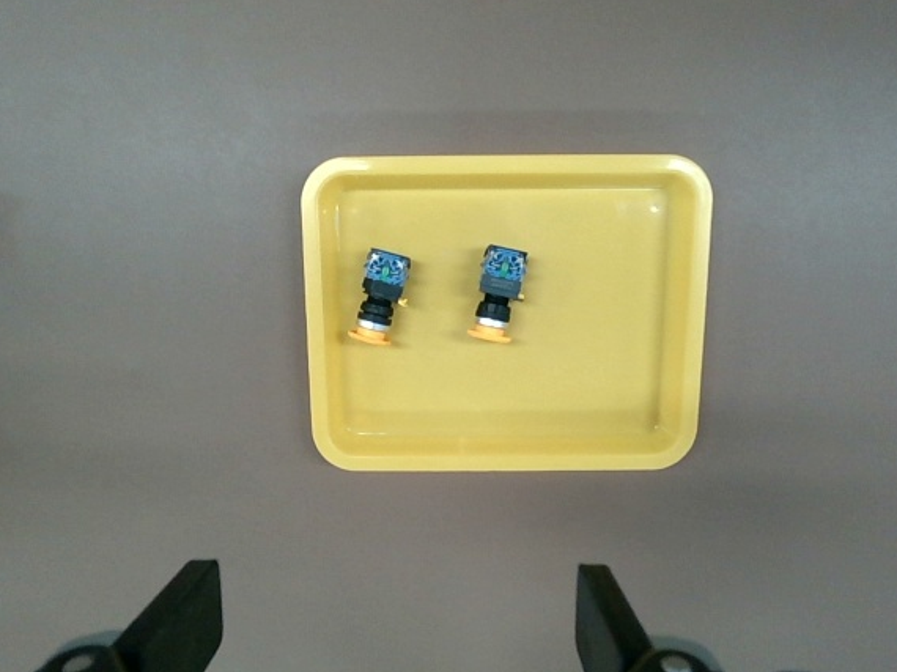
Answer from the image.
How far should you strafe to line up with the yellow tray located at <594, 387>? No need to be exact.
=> Right by 15 centimeters
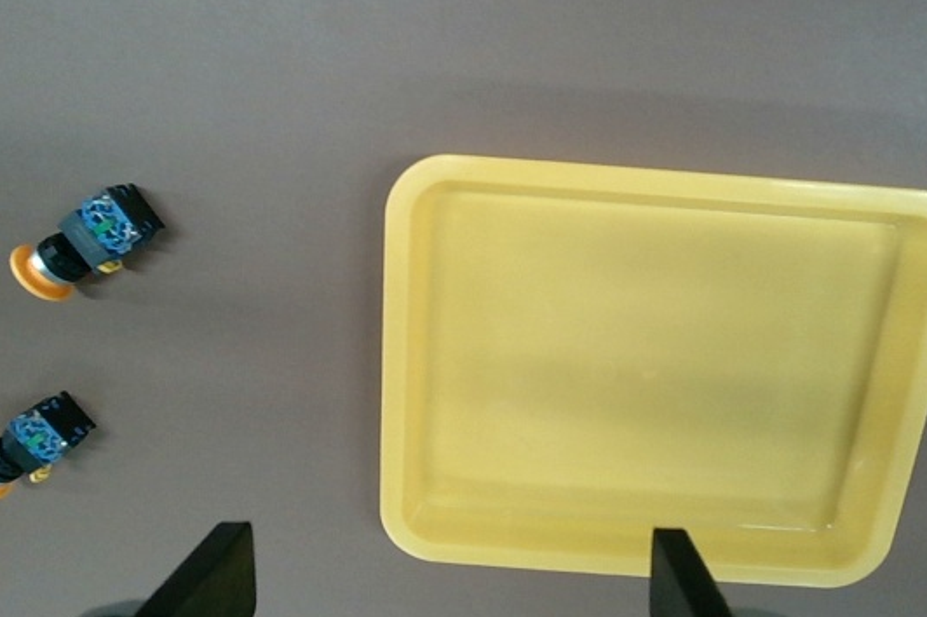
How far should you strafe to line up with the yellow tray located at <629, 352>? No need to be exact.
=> Right by 9 centimeters
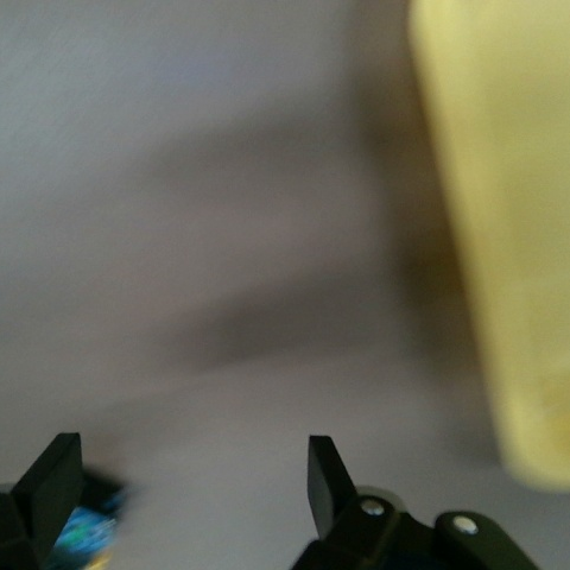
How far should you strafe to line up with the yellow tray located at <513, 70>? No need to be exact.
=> Right by 13 centimeters
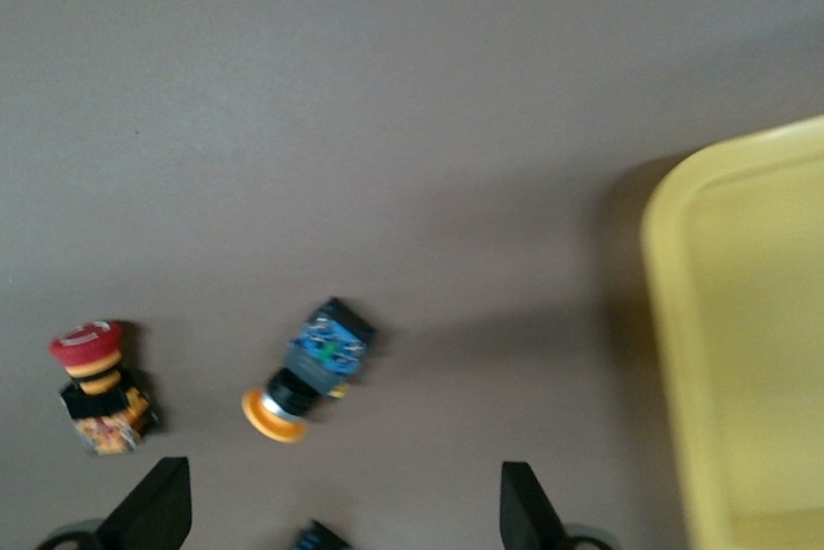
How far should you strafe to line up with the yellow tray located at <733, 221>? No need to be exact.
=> Right by 19 centimeters
